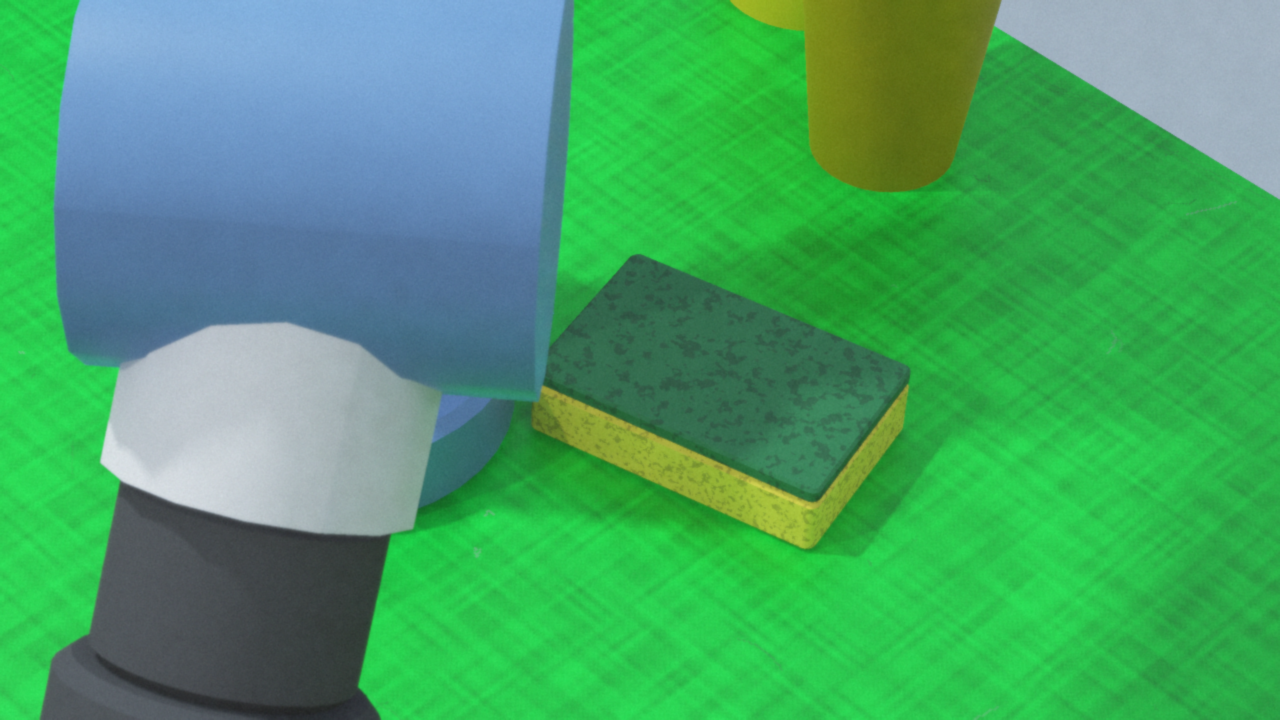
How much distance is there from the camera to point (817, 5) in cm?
110.5

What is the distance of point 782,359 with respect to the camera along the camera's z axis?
1046 millimetres

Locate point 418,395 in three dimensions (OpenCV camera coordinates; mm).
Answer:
(-46, 7, 679)

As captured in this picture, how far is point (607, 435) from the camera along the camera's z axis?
3.404 ft

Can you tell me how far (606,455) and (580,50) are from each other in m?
0.215

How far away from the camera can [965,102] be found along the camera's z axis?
44.66 inches

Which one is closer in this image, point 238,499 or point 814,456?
point 238,499

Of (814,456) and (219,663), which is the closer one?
(219,663)

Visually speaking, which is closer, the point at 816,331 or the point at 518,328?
the point at 518,328

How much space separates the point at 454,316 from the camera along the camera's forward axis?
2.146 ft

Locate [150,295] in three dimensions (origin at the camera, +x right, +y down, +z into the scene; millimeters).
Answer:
(-99, -13, 656)

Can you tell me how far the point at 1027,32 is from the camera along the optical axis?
7.585 ft

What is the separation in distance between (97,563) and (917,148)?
326 mm

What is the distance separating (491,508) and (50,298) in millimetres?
177

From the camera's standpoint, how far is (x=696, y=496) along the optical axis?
103.3cm

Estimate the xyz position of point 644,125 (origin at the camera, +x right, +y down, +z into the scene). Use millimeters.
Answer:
(2, -85, 1172)

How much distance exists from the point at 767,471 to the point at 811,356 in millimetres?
54

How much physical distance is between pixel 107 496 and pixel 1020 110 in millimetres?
372

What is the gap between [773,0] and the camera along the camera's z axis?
120.8 cm

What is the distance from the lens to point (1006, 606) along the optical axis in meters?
1.010

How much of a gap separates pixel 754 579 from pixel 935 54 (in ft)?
0.666
